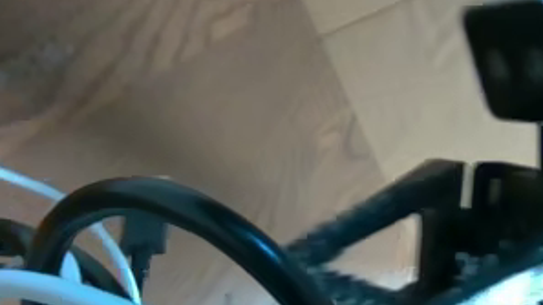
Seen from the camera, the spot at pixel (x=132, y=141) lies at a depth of 18.6 inches.
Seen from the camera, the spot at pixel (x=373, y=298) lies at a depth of 7.5 inches.
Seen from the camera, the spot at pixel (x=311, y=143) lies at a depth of 29.1 inches.
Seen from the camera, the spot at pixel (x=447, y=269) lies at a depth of 7.9 inches.
